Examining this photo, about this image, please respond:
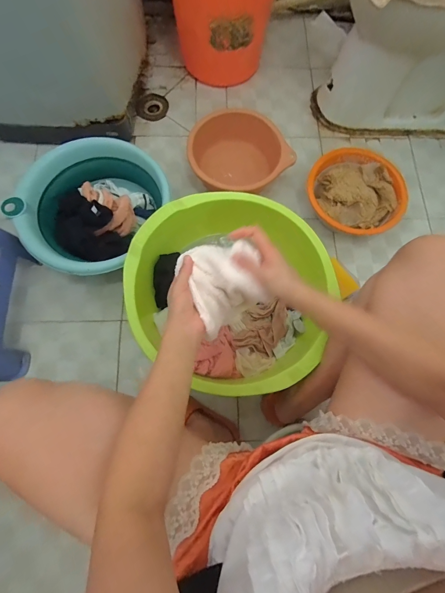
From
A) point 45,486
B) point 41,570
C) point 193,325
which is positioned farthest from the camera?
point 41,570

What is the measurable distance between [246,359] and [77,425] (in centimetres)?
35.4

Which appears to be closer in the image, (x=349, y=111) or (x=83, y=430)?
(x=83, y=430)

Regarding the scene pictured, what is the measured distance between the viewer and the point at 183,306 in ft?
1.426

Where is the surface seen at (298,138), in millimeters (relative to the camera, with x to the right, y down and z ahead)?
(247, -514, 925)

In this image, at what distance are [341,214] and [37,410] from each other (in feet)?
2.622

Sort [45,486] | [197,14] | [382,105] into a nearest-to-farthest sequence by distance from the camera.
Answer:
[45,486] → [197,14] → [382,105]

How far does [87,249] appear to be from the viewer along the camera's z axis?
716 millimetres

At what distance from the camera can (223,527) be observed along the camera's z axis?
13.32 inches

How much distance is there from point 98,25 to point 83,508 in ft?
3.291

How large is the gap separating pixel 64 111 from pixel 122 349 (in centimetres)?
66.1

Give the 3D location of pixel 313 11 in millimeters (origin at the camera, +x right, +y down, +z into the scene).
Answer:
(323, -1016, 1013)

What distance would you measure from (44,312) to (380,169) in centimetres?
98.5

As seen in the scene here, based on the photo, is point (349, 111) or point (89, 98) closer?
point (89, 98)

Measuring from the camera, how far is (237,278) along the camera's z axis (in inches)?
16.76

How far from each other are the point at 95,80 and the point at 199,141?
0.302 meters

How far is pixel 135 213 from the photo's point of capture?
2.446 feet

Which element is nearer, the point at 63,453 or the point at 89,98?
the point at 63,453

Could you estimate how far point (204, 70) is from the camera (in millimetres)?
907

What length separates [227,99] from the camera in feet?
3.090

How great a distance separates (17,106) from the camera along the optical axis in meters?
0.765

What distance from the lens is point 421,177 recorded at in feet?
2.894

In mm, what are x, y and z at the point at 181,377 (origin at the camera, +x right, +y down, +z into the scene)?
(-55, 111, 387)
